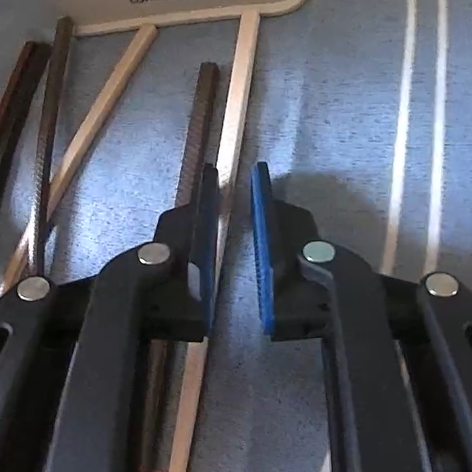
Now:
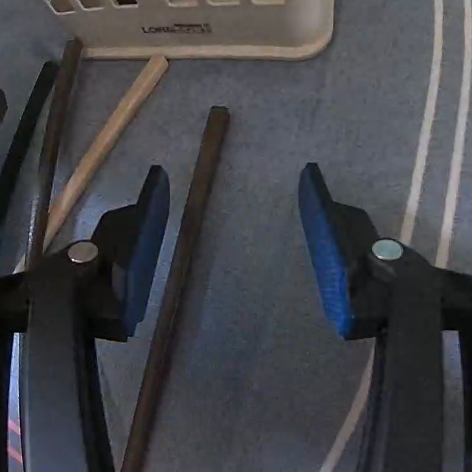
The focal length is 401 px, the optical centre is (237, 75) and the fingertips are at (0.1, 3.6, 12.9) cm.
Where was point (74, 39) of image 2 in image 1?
[65, 17]
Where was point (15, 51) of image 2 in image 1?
[7, 38]
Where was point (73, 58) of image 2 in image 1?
[65, 37]
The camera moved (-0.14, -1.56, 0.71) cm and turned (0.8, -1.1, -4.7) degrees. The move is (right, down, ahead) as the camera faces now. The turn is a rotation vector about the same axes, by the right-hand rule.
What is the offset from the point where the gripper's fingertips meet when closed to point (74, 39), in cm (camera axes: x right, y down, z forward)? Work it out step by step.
Match in image 1: (65, 17)
Lens distortion: too large to triangulate
Depth ≈ 18.9 cm
Right of the camera ≈ -8.2 cm
Down from the camera ≈ -1.8 cm
From the fingertips = (right, down, depth) − fingertips = (-8.2, -1.8, 18.9) − (0.1, 3.6, 12.9) = (-8.3, -5.4, 6.0) cm
Between the fingers? no
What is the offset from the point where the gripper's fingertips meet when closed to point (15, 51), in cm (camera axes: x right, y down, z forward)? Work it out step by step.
Match in image 1: (7, 38)
Lens distortion: too large to triangulate
Depth ≈ 20.6 cm
Right of the camera ≈ -12.9 cm
Down from the camera ≈ -1.4 cm
From the fingertips = (right, down, depth) − fingertips = (-12.9, -1.4, 20.6) − (0.1, 3.6, 12.9) = (-13.0, -5.0, 7.7) cm
Between the fingers? no
